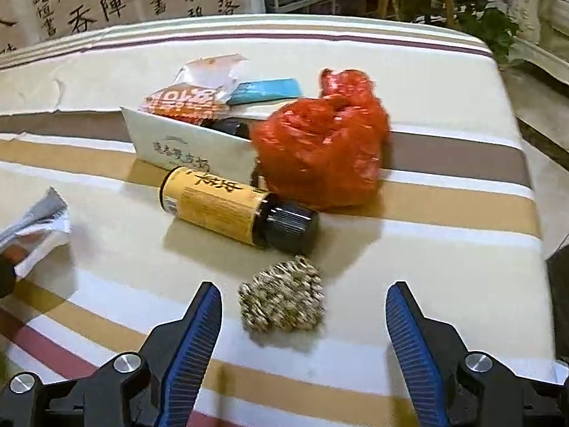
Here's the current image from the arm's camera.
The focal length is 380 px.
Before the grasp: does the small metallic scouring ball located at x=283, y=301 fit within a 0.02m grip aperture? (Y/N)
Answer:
N
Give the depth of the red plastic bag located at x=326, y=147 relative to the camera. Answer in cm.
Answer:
Roughly 14.4cm.
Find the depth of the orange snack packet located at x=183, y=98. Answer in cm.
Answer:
19.0cm, roughly.
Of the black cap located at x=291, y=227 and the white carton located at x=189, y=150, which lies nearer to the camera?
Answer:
The black cap is nearer the lens.
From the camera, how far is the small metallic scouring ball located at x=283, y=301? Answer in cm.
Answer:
Depth: 13.0cm.
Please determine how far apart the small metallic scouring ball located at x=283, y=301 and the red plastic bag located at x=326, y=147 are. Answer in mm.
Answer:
I'd say 61mm.
